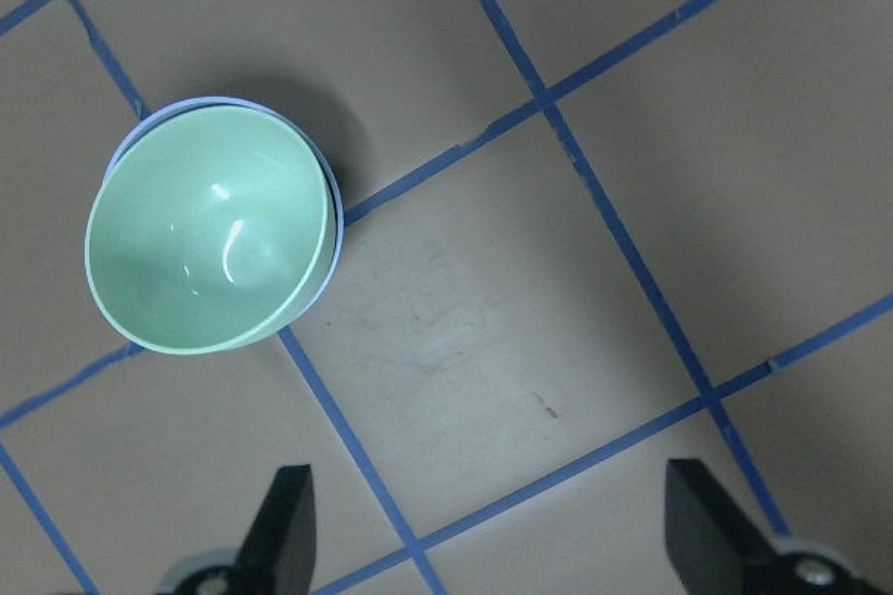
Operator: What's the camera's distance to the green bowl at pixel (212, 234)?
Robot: around 47.5 centimetres
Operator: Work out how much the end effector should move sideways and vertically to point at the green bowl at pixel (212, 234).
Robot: left by 16.7 centimetres, up by 2.6 centimetres
